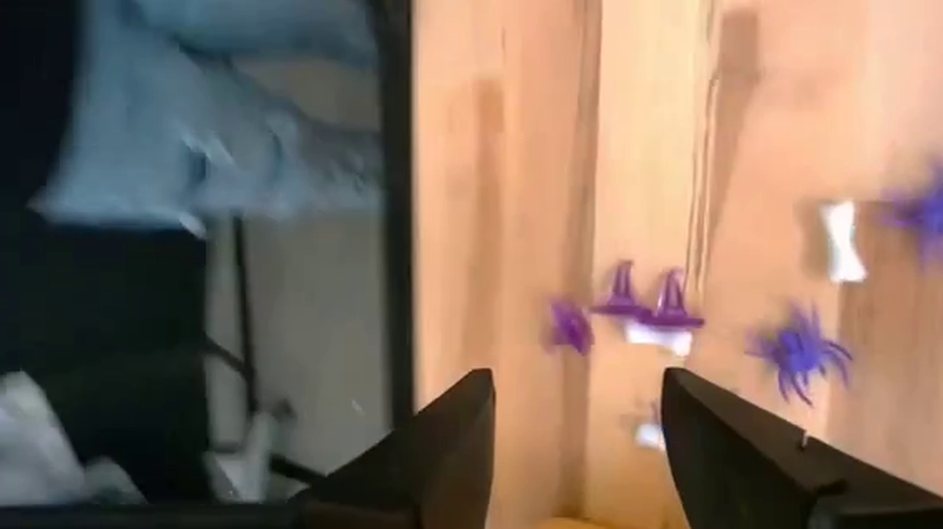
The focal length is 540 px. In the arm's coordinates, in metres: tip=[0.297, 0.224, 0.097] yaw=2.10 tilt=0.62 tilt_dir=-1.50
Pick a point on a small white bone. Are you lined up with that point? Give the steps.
Small white bone: at (847, 271)
Spot straight below the gripper: (716, 326)
Gap right in the picture ≈ 0.040 m
Gap up in the picture ≈ 0.021 m
Picture right, in the arm's axes = (cos(yaw), sin(yaw)) = (cos(2.10), sin(2.10)) = (-0.505, 0.863)
Picture up, in the arm's axes = (-sin(yaw), cos(yaw)) = (-0.863, -0.505)
Move = gap right × picture right + gap up × picture up = 0.040 × (-0.505, 0.863) + 0.021 × (-0.863, -0.505) = (-0.038, 0.024) m
New position = tip + move = (0.297, 0.224) + (-0.038, 0.024) = (0.259, 0.248) m
Distance to move = √((-0.038)² + 0.024²) = 0.045 m
Lined up (within 0.02 m)? 0.045 ≥ 0.02, so no
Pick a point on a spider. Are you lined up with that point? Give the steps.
Spider: at (799, 349)
Spot straight below the gripper: (716, 326)
Gap right in the picture ≈ 0.028 m
Gap up in the picture ≈ -0.006 m
Picture right, in the arm's axes = (cos(yaw), sin(yaw)) = (cos(2.10), sin(2.10)) = (-0.505, 0.863)
Picture up, in the arm's axes = (-sin(yaw), cos(yaw)) = (-0.863, -0.505)
Move = gap right × picture right + gap up × picture up = 0.028 × (-0.505, 0.863) + (-0.006) × (-0.863, -0.505) = (-0.009, 0.027) m
New position = tip + move = (0.297, 0.224) + (-0.009, 0.027) = (0.288, 0.251) m
Distance to move = √((-0.009)² + 0.027²) = 0.028 m
Lined up (within 0.02 m)? 0.028 ≥ 0.02, so no
